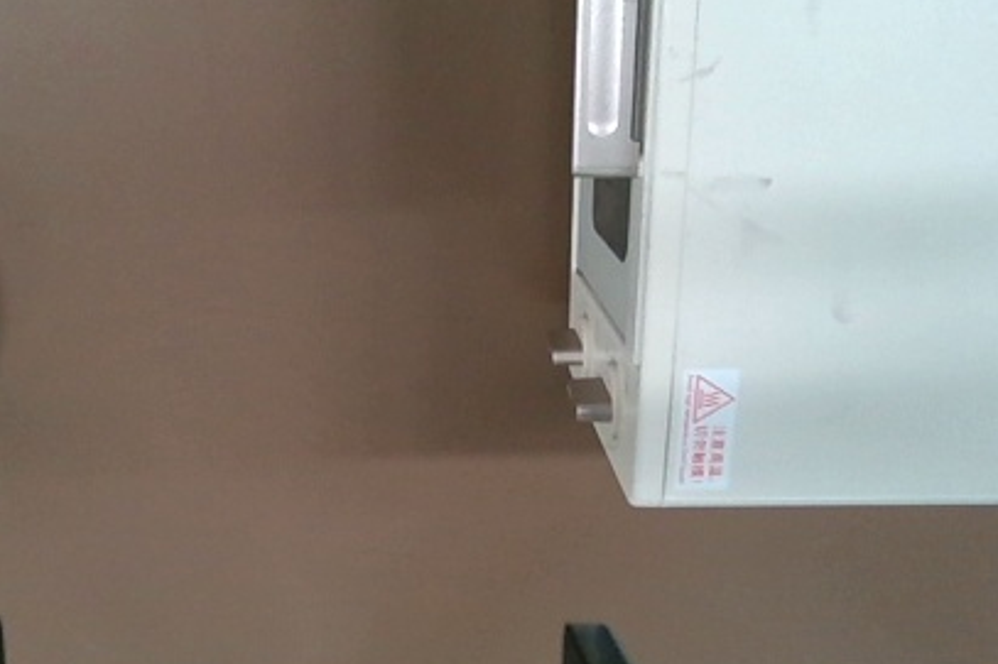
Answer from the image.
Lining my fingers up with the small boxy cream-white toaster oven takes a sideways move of 8.1 inches to the right.
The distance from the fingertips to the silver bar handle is 11.1 inches.
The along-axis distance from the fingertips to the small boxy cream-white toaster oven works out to 8.4 inches.
